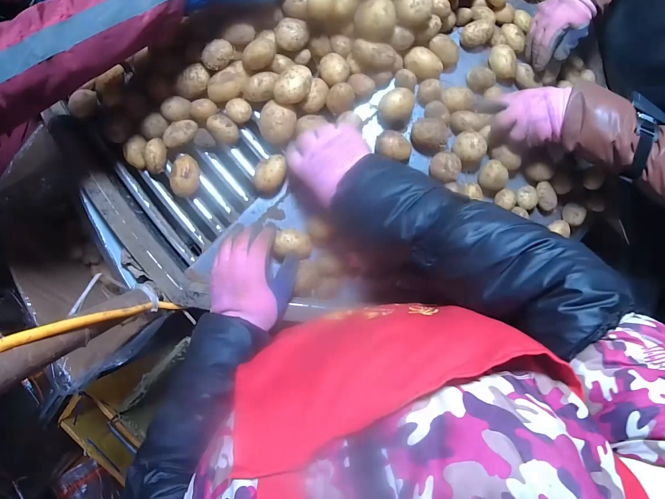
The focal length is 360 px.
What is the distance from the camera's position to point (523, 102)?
41.6 centimetres

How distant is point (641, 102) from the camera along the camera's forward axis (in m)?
0.32

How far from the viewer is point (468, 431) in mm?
142

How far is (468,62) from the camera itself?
505 millimetres

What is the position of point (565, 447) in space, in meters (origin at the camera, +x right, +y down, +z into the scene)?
(0.104, 0.094, 0.117)

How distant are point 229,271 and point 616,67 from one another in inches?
27.00

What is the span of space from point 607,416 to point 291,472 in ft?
0.60

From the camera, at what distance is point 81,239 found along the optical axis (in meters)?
0.68

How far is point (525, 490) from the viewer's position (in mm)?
105

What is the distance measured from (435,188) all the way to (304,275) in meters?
0.24

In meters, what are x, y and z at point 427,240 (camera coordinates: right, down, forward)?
(0.092, -0.008, 0.336)

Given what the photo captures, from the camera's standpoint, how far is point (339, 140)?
0.39 metres

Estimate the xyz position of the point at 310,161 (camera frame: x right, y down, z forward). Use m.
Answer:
(-0.026, -0.101, 0.403)

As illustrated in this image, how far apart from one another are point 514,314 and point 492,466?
0.524 feet

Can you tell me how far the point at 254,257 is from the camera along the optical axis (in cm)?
43.6

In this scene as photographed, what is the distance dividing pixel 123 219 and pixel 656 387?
1.944 ft

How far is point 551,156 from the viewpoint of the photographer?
0.47 meters

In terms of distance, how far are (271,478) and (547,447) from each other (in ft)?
0.46
